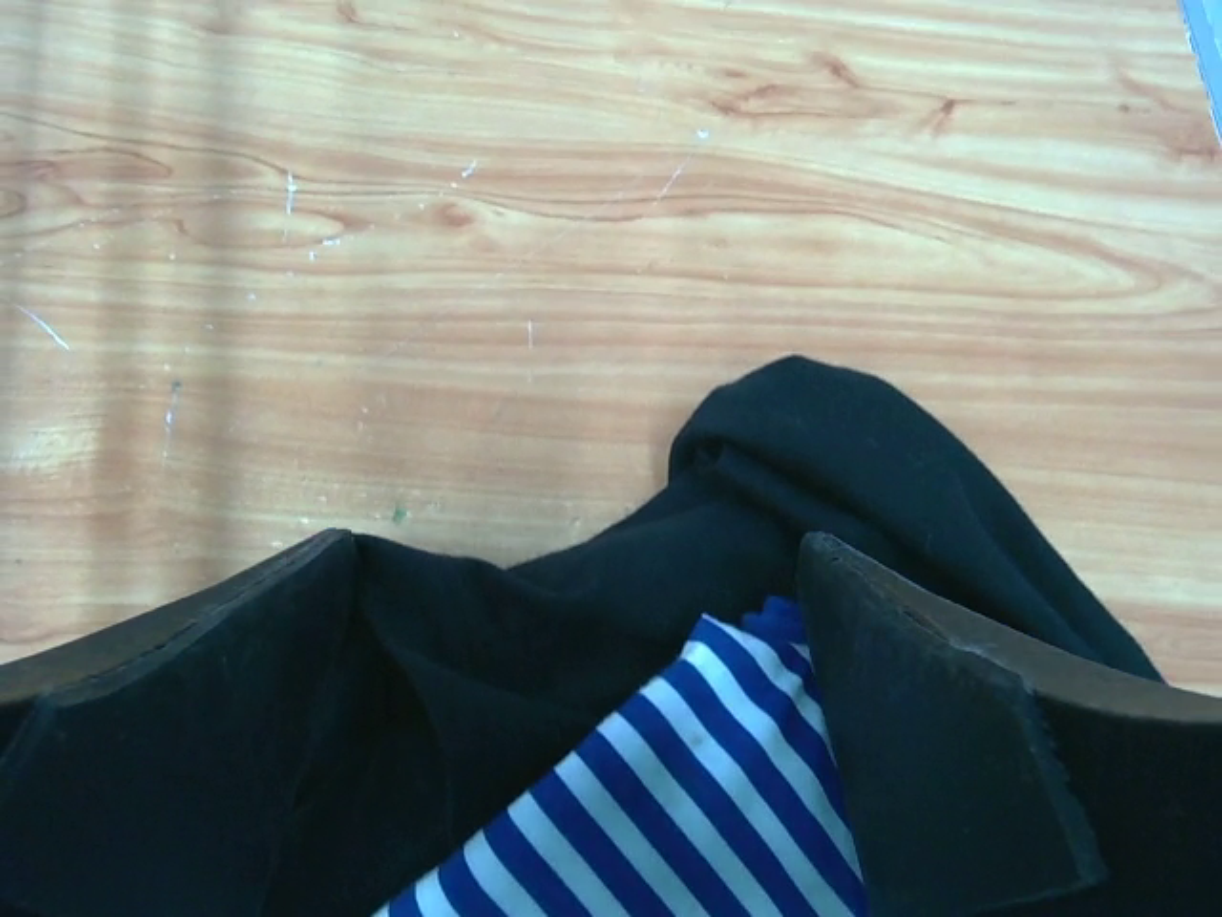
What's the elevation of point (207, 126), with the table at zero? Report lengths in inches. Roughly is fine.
around 0in
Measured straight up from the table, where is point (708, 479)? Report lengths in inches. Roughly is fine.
around 1in
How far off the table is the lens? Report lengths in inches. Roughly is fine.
around 7in
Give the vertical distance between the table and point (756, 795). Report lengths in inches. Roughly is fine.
around 2in
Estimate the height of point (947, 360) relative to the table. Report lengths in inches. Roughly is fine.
around 0in
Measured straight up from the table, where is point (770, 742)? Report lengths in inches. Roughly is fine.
around 2in
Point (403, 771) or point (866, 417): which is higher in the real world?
point (866, 417)
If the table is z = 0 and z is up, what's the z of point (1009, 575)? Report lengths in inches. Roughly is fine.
around 2in
